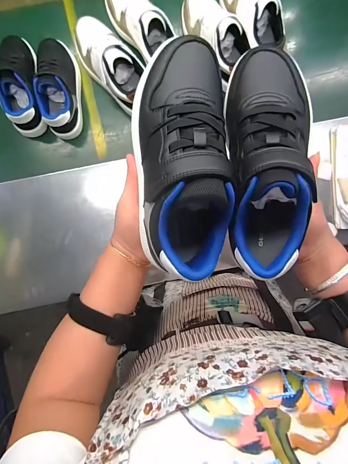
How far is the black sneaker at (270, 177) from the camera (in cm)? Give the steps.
Edge pixels: (264, 46), (276, 278)
True size across the line of sight ≈ 21.3 cm
Size in the image = √((276 - 264)² + (278 - 46)²) = 232 px
Focal length ≈ 270 px
Depth = focal length × true size / size in the image = 270 × 21.3 / 232 = 24.8 cm
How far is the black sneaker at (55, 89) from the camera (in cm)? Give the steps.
Edge pixels: (55, 39), (59, 137)
True size across the line of sight ≈ 19.6 cm
Size in the image = √((59 - 55)² + (137 - 39)²) = 98 px
Depth = focal length × true size / size in the image = 270 × 19.6 / 98 = 54.0 cm
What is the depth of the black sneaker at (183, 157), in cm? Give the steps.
Edge pixels: (172, 38), (192, 281)
True size across the line of sight ≈ 22.2 cm
Size in the image = √((192 - 172)² + (281 - 38)²) = 244 px
Depth = focal length × true size / size in the image = 270 × 22.2 / 244 = 24.6 cm
